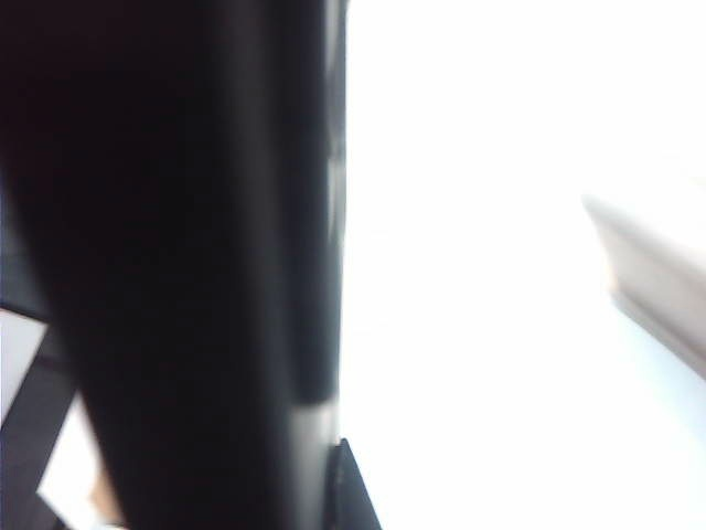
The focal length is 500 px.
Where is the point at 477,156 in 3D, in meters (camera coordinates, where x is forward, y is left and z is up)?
(0.268, -0.063, 0.057)

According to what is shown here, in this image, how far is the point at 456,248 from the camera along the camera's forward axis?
0.839 ft

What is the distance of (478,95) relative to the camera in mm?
287

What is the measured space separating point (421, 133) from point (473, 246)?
0.348ft

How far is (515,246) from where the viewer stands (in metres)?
0.23

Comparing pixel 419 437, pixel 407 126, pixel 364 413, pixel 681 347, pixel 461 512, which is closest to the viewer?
pixel 681 347

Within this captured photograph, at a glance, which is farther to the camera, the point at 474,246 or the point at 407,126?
the point at 407,126

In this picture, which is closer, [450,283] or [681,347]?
[681,347]

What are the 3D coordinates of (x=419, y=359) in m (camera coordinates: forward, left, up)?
(0.247, -0.030, -0.047)

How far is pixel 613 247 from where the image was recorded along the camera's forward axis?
0.493ft

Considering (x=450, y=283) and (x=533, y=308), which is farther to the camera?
(x=450, y=283)

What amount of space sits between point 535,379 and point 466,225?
90 millimetres

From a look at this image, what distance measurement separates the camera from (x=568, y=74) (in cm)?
23.7

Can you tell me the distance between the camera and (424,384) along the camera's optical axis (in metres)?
0.24

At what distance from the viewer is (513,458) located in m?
0.19

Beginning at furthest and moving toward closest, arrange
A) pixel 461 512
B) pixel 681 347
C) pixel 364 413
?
1. pixel 364 413
2. pixel 461 512
3. pixel 681 347

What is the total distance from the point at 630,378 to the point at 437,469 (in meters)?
0.09

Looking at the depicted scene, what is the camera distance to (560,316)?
0.20m

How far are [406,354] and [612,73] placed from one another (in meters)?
0.16

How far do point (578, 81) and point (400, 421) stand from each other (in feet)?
0.58

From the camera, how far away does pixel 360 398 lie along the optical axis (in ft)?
0.89

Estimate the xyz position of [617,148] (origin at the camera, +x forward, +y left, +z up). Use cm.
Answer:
(20.1, -10.3, 4.6)
